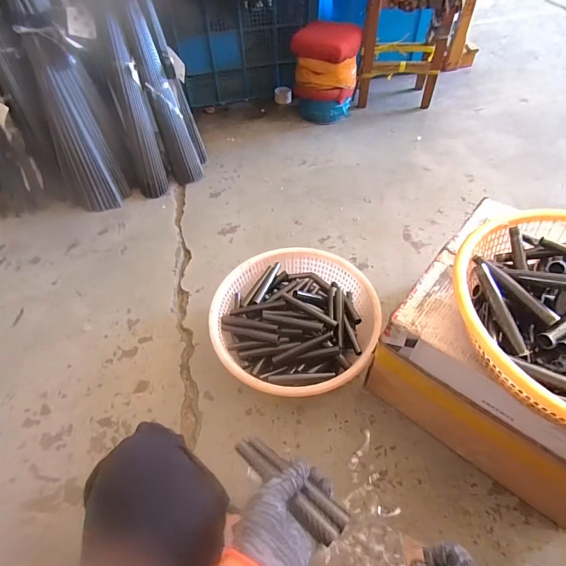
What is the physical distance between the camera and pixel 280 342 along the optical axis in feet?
2.838

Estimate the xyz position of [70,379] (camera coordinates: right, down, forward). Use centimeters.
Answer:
(-53.5, 24.4, 92.1)

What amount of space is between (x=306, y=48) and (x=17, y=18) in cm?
92.3

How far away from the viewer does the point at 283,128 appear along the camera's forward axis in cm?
159.3

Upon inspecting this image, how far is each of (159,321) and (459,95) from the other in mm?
1671

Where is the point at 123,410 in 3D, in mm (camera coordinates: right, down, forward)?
(-378, 301, 867)

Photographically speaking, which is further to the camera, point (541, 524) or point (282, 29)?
point (282, 29)

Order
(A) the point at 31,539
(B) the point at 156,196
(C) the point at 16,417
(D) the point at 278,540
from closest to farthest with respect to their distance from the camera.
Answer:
(D) the point at 278,540 → (A) the point at 31,539 → (C) the point at 16,417 → (B) the point at 156,196

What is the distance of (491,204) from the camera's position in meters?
0.840

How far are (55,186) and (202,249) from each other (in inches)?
25.34

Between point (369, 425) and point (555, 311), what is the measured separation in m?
0.451

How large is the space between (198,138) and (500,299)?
4.030ft

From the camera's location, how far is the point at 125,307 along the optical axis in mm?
1059

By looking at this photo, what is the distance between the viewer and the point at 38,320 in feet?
3.404

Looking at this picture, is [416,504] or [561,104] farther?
[561,104]

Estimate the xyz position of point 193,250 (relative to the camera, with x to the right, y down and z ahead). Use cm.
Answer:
(-28.7, -10.6, 117.5)

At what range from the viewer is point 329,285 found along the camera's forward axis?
3.277ft

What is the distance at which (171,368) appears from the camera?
0.932m

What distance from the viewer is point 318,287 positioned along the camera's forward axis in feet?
3.243

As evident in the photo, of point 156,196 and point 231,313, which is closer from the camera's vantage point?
point 231,313

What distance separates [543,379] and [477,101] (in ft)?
5.204

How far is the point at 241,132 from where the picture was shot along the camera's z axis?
62.14 inches

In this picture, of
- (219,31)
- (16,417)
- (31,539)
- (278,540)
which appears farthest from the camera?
(219,31)
